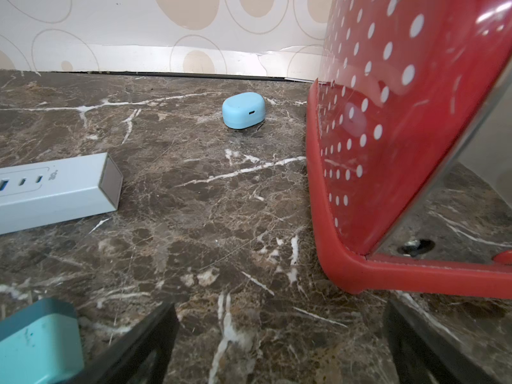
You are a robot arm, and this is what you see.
Q: As a shutter curtain closes across the frame starting from the left, which is hidden last, the grey power strip or the teal charger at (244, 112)?
A: the teal charger
Q: Tap the grey power strip on its left side, camera view. Does the grey power strip end up closer or farther, relative to the teal charger?
A: closer
Q: In a depth map coloured red for near and blue for far, would the teal charger be redder than the grey power strip?
A: no
Q: If the rule is 'grab the teal charger unless it is farther from the camera than the grey power strip', should the teal charger be grabbed?
A: no
